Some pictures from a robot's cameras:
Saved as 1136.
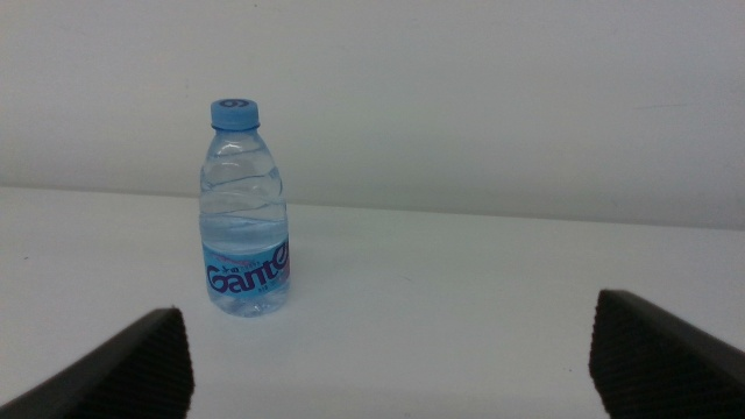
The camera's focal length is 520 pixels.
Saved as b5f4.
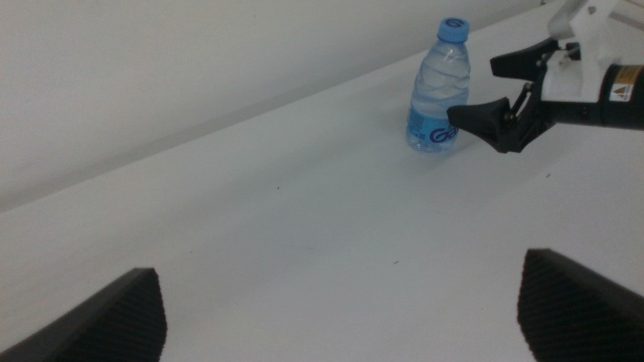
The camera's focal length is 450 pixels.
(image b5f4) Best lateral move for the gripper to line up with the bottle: right.
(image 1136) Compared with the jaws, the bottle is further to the left in the image.
